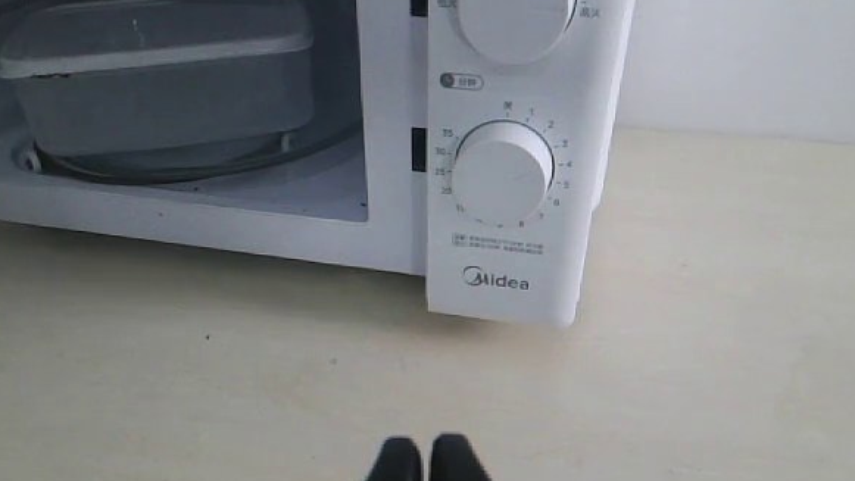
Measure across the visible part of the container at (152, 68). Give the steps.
True size ≈ 17.3 cm
Edge pixels: (14, 87), (309, 58)
Size in the image = sqrt((309 - 14)^2 + (87 - 58)^2) = 296 px
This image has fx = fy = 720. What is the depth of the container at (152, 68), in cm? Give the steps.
Depth = focal length * true size / size in the image = 720 * 17.3 / 296 = 42.1 cm
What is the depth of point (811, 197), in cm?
55.2
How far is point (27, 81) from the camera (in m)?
0.426
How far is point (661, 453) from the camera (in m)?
0.346
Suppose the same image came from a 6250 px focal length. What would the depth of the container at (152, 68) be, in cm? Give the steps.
Depth = focal length * true size / size in the image = 6250 * 17.3 / 296 = 365.3 cm
